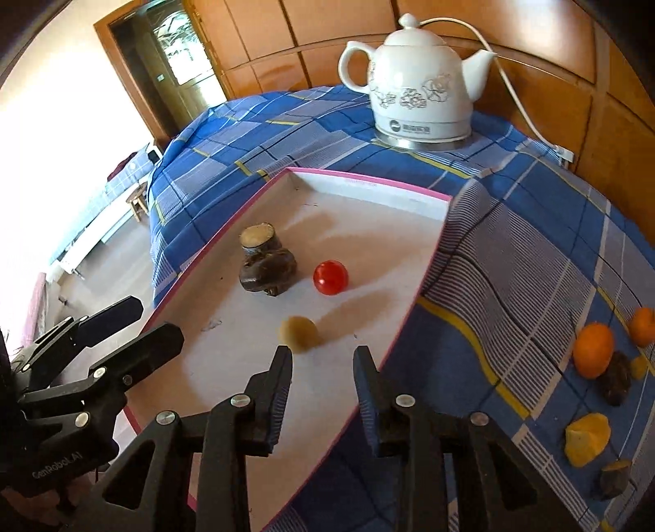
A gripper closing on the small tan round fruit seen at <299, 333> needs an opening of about 3cm.
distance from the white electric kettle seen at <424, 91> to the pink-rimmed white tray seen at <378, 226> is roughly 19cm
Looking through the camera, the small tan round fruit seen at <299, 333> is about 16cm away.
